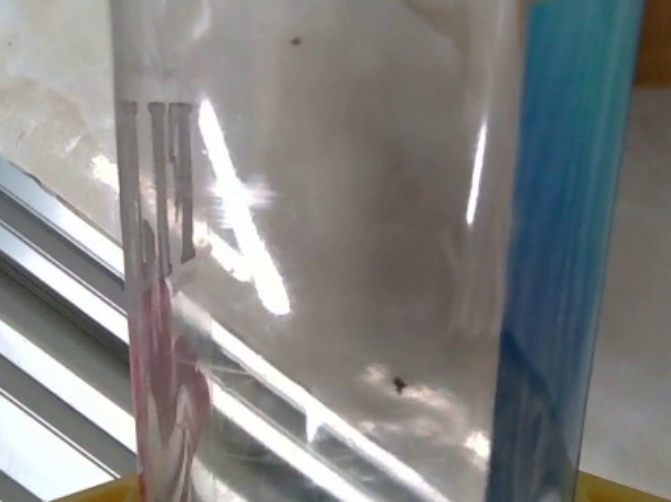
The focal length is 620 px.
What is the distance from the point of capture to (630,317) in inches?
5.11

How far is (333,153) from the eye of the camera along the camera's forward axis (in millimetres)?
92

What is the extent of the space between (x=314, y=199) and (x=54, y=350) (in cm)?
9.8

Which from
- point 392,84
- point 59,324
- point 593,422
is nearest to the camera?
point 392,84

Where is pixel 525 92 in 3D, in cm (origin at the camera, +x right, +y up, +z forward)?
(2.7, 2.3, 8.8)

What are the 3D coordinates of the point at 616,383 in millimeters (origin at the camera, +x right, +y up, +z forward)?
(61, -29, 133)

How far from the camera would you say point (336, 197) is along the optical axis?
3.67 inches

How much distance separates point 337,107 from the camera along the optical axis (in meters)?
0.091

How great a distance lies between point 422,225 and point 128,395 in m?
0.099

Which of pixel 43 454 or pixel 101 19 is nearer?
pixel 101 19

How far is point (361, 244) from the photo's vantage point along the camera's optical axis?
0.094m

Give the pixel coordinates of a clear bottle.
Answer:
[353, 244]

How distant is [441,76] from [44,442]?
14.0 cm

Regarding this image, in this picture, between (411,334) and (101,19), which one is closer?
(411,334)

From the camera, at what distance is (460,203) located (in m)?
0.090

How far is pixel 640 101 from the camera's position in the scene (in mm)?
123

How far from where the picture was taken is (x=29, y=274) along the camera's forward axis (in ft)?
0.508

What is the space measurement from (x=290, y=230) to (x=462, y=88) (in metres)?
0.032
